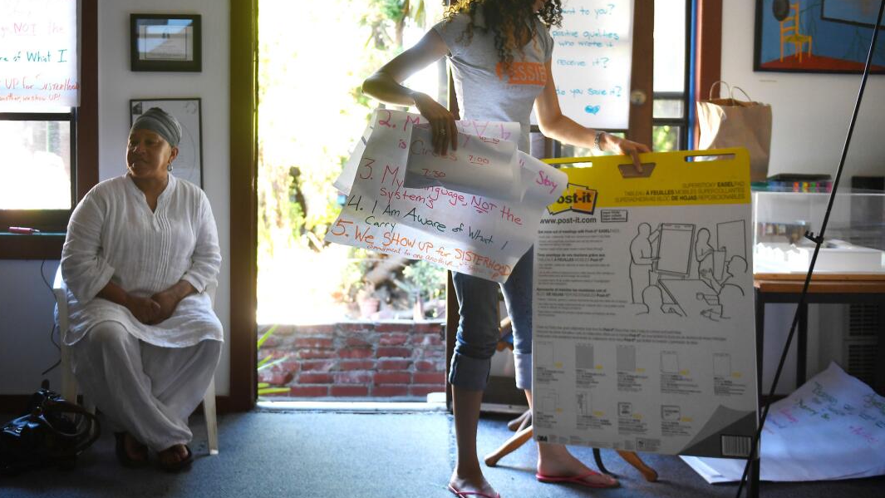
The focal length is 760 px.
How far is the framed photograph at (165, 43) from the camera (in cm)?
317.0
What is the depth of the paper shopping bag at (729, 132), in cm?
296.1
